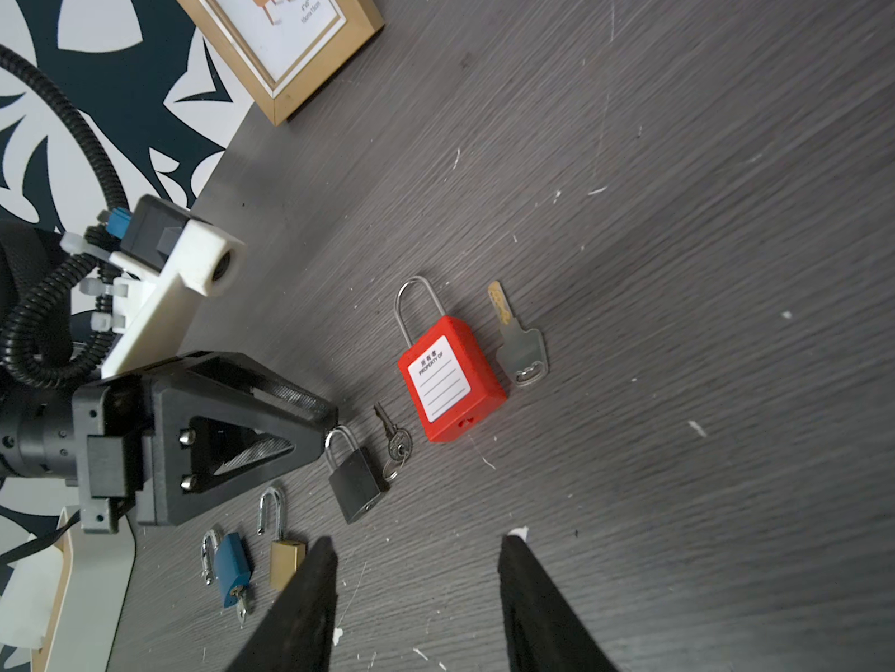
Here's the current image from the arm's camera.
end effector approach offset of the black padlock at column 356, row 481 = 0.097 meters
closer to fingertips, the brass padlock at column 288, row 551 vs the red padlock at column 452, row 383 = the red padlock
fingertips to the silver key at column 519, row 355 along approach axis = 0.089 meters
the silver key at column 519, row 355 lateral offset relative to the gripper = right: 0.048 meters
the black padlock at column 356, row 481 left-right offset relative to the gripper = left: 0.034 meters
